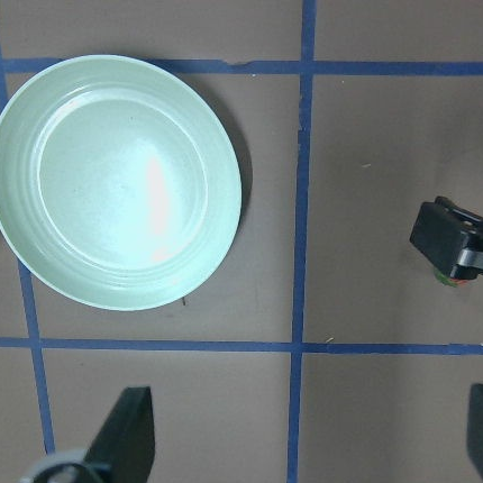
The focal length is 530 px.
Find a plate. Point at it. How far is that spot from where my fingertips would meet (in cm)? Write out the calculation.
Where the fingertips would meet: pixel (309, 395), depth ≈ 15.9 cm
Plate: pixel (114, 174), depth ≈ 41.9 cm
Ahead = object depth − fingertip depth = 41.9 − 15.9 = 26.0 cm
Right of the fingertips ≈ -13.8 cm
Down from the fingertips ≈ -11.3 cm
Straight-line distance = √(ahead² + right² + down²) = √(26.0² + (-13.8)² + (-11.3)²) = 31.5 cm
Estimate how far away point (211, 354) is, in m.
0.477
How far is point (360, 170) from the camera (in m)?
0.420
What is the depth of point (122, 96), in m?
0.396
